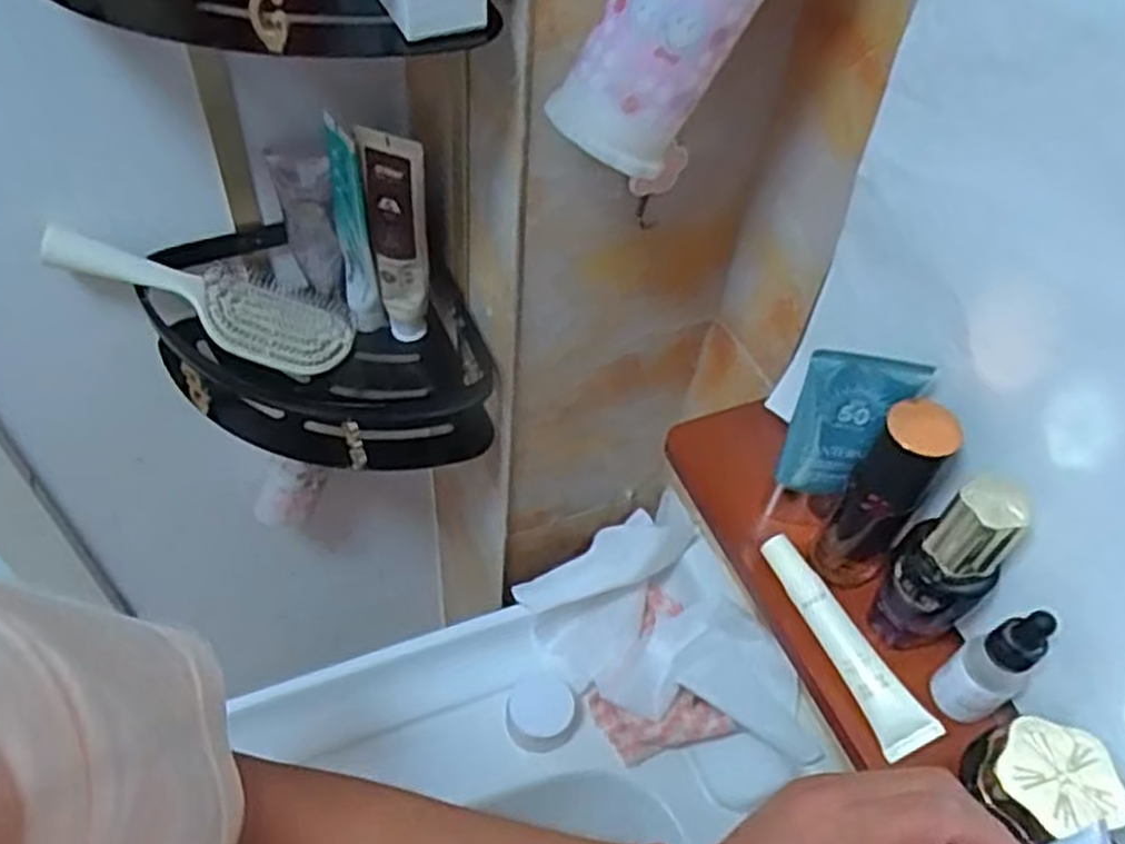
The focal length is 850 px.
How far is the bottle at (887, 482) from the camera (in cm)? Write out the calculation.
Edges: (941, 404), (825, 580)
Actual span across the view ≈ 10.3 cm
Apparent span = sqrt((941 - 825)^2 + (580 - 404)^2) = 211 px
Distance from the camera = focal length * actual span / apparent span = 850 * 10.3 / 211 = 41.5 cm
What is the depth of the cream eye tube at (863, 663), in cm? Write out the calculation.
Edges: (782, 534), (915, 752)
Actual span across the view ≈ 12.9 cm
Apparent span = sqrt((915 - 782)^2 + (752 - 534)^2) = 255 px
Distance from the camera = focal length * actual span / apparent span = 850 * 12.9 / 255 = 43.0 cm
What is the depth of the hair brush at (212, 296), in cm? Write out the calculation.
Edges: (40, 247), (348, 355)
Actual span across the view ≈ 24.5 cm
Apparent span = sqrt((348 - 40)^2 + (355 - 247)^2) = 326 px
Distance from the camera = focal length * actual span / apparent span = 850 * 24.5 / 326 = 63.9 cm
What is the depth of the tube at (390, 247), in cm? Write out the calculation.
Edges: (386, 132), (417, 340)
Actual span across the view ≈ 15.0 cm
Apparent span = sqrt((417 - 386)^2 + (340 - 132)^2) = 210 px
Distance from the camera = focal length * actual span / apparent span = 850 * 15.0 / 210 = 60.7 cm
